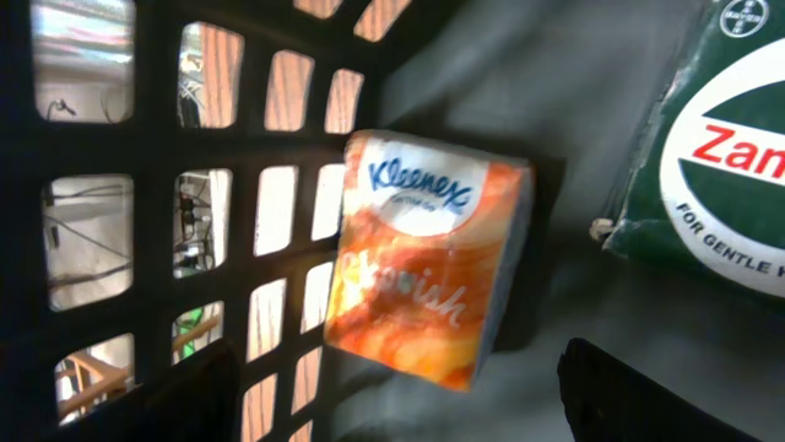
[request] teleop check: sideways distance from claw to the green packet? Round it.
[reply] Something like 7 cm right.
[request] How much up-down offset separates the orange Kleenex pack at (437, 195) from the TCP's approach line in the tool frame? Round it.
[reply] Roughly 3 cm up.
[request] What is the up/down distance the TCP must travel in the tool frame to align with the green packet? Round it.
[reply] A correction of 3 cm up.
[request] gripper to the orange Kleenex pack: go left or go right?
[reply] Hmm, right.
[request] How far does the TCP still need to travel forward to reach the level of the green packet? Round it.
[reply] 1 cm ahead.
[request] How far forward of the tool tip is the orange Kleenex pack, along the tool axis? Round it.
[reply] Estimated 3 cm.
